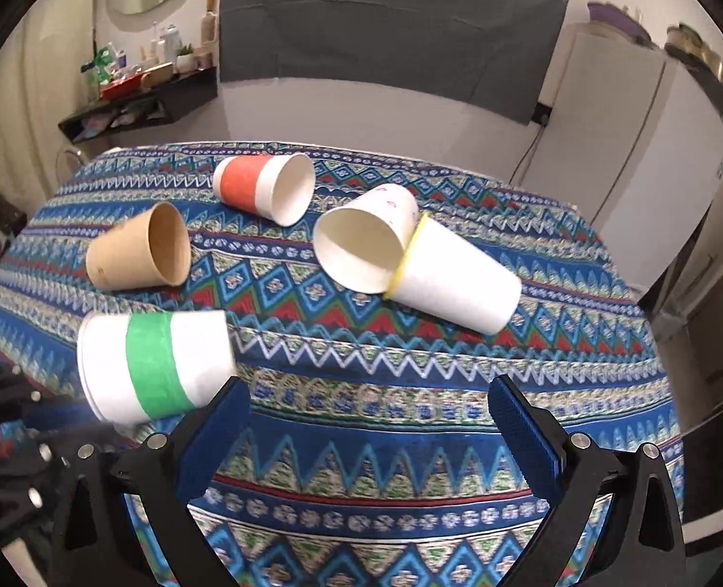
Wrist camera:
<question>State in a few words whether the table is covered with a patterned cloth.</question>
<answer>Yes, it is covered.</answer>
<question>How far away from the viewer does the red-banded cup @ (266,188) sit?</question>
<answer>235 millimetres</answer>
<question>The point at (387,458) — depth?</question>
<answer>161 millimetres</answer>
<question>What depth does the camera see the patterned blue cloth @ (414,385) at?</question>
<answer>194 millimetres</answer>
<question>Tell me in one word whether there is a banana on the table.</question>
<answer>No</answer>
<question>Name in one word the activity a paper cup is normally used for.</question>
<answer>Drinking</answer>
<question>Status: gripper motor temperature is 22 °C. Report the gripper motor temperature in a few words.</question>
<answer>It is 22 °C.</answer>
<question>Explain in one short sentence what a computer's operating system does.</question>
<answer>It manages the computer's hardware and runs its programs.</answer>
<question>What's the z-distance of the brown cup @ (141,255) from the camera?</question>
<answer>169 millimetres</answer>
